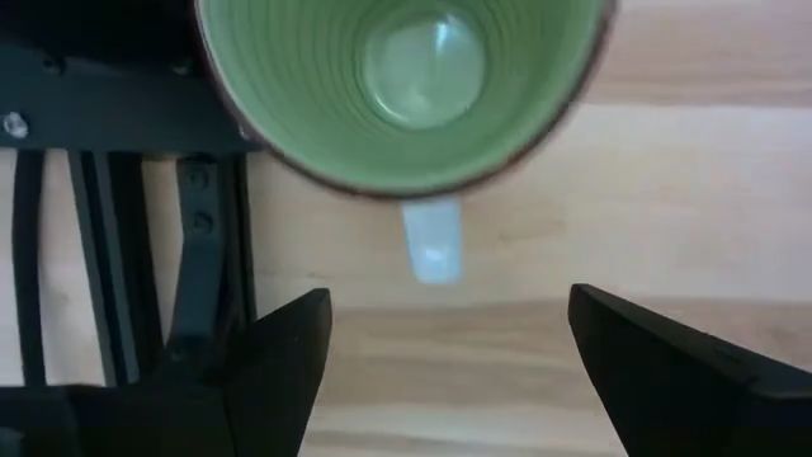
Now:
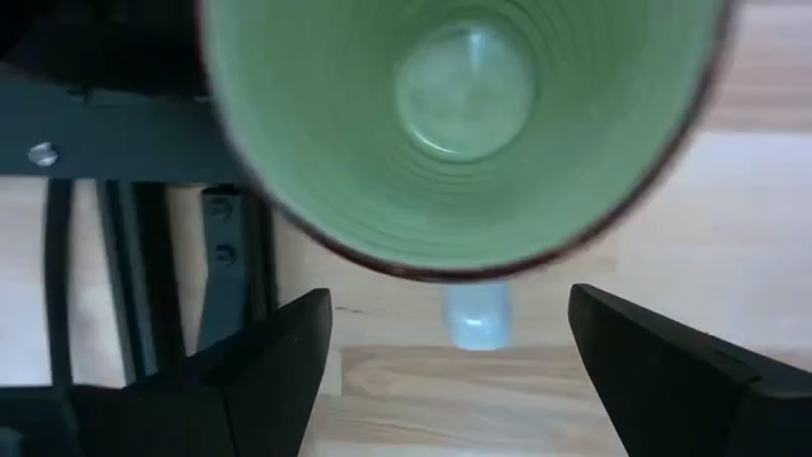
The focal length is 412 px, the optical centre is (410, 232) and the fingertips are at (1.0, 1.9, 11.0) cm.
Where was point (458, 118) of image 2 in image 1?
[421, 92]
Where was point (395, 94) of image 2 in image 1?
[363, 71]
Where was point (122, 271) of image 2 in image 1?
[96, 245]
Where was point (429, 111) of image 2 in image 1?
[394, 86]
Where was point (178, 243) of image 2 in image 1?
[153, 214]
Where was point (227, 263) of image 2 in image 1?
[204, 230]
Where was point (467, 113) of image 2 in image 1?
[430, 87]
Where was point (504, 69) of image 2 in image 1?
[461, 49]
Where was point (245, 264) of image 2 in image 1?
[221, 232]
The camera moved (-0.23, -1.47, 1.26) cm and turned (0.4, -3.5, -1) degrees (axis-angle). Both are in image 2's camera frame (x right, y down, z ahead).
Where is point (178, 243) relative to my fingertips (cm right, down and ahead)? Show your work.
Match in image 1: (153, 214)
Lens distortion: small
Corrected for the turn = (153, 214) rotated by (-0.4, 3.5, 1) degrees = (187, 213)
Disparity in y = 213 − 243 = -30 px
Pixels from centre = 213 − 232 = -19 px
Depth = (focal length × move down − pixels from centre × move ahead) / disparity = (412 × (-1.47) − (-19) × 1.26) / (-30) = (-605.64 − (-23.94)) / (-30) = -581.7 / (-30) = 19.4 cm
Right of the camera = (x − centre x) × depth / focal length = (178 − 410) × 19.4 / 412 = -10.9 cm
Down from the camera = (y − centre y) × depth / focal length = (243 − 232) × 19.4 / 412 = 0.5 cm
Offset = (right, down, depth) − fingertips = (-10.9, 0.5, 19.4) − (1.0, 1.9, 11.0) = (-11.9, -1.4, 8.4) cm
Between the fingers? no
